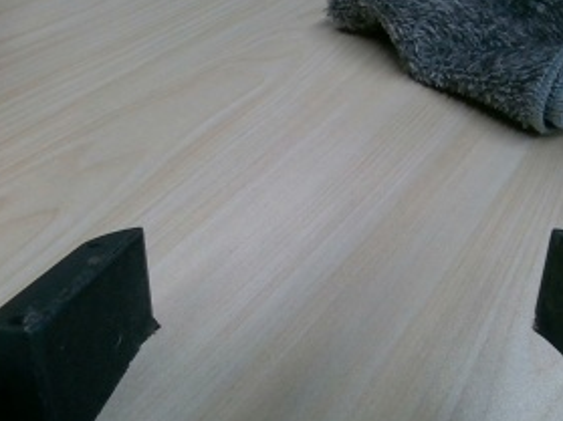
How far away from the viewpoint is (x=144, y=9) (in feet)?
0.90

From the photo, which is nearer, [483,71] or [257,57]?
[483,71]

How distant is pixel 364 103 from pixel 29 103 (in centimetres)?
16.1

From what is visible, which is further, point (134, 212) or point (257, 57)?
point (257, 57)

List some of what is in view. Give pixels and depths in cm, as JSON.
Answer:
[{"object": "folded grey towel", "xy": [523, 37], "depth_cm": 20.0}]

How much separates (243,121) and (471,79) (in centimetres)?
10.5

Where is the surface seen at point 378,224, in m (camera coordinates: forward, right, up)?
(0.162, 0.036, -0.005)

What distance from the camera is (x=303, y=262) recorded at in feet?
0.50

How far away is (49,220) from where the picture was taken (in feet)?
0.56

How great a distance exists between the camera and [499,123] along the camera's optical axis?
0.20 meters

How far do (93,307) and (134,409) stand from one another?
65 millimetres

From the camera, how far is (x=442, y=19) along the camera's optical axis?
20.5cm

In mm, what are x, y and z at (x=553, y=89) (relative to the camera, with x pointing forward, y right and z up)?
(172, 111, 49)

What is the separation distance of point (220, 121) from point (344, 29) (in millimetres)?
103

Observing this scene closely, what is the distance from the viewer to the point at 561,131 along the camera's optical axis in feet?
0.63

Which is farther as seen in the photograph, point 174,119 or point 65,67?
point 65,67

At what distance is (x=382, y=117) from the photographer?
201 mm

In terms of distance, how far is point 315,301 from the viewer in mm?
143
